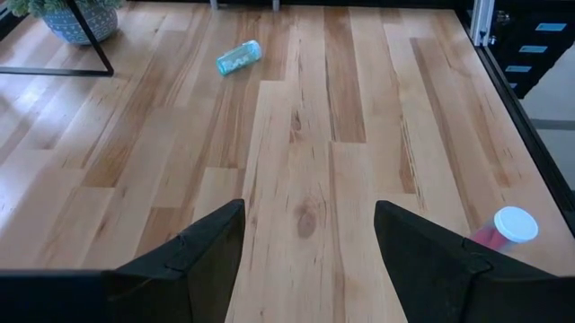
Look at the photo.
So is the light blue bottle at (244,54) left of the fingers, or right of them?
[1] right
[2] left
[2] left
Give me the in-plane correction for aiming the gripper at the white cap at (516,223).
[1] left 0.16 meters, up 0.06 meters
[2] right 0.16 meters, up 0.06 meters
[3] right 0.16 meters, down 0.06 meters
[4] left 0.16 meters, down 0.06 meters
[3] right 0.16 meters, down 0.06 meters
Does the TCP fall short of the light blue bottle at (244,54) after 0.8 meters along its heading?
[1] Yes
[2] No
[2] No
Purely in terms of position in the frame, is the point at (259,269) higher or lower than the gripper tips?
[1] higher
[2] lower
[2] lower
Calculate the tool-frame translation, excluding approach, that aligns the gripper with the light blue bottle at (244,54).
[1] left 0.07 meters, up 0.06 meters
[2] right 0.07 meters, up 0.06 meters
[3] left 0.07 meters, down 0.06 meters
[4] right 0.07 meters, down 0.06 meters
[1] left 0.07 meters, up 0.06 meters
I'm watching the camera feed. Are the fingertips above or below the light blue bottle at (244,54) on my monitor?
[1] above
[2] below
[2] below
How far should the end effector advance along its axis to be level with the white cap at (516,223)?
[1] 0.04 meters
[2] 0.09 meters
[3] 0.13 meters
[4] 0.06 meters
[2] 0.09 meters
